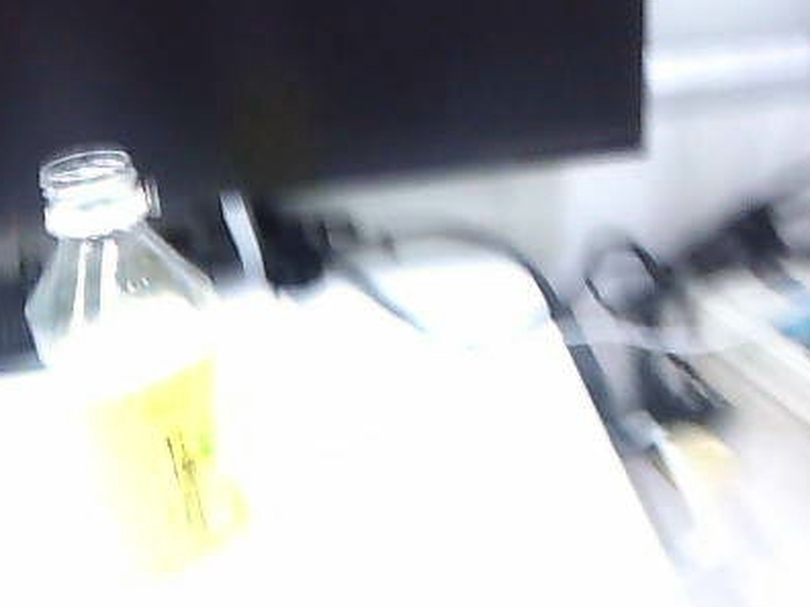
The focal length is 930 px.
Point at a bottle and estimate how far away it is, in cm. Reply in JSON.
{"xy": [117, 311], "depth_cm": 28.9}
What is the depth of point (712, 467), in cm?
46.4
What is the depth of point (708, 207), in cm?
60.3
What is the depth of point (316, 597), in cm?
35.0
